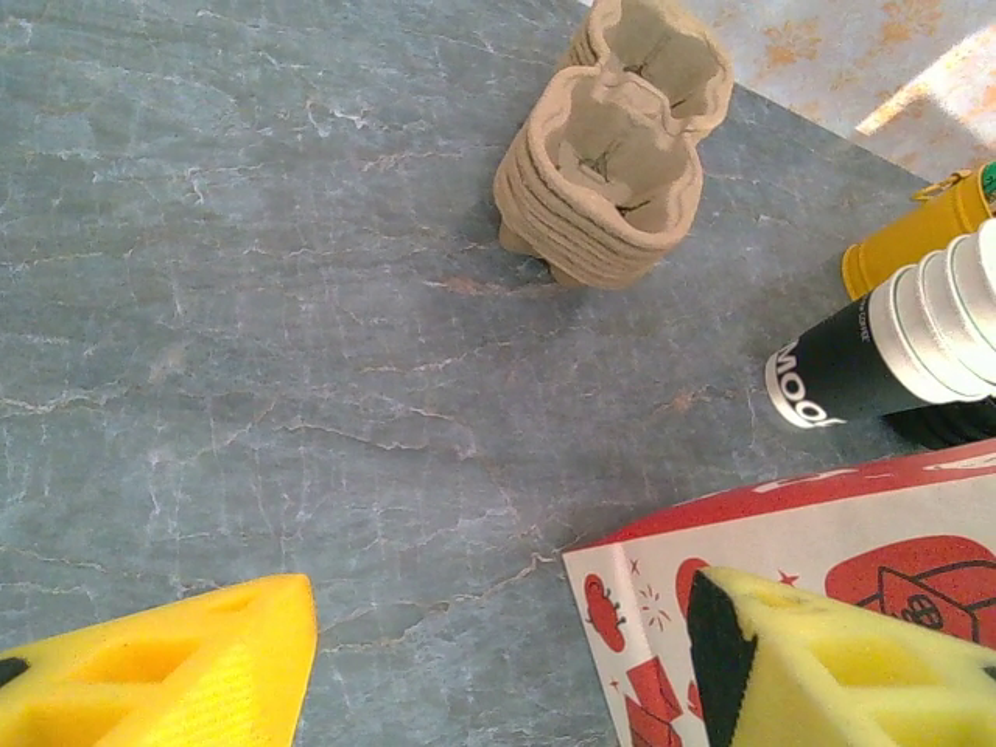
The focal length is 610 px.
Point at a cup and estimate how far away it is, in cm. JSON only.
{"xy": [889, 343], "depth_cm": 35.1}
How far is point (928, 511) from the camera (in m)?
0.159
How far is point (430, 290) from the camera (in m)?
0.361
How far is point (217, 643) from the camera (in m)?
0.069
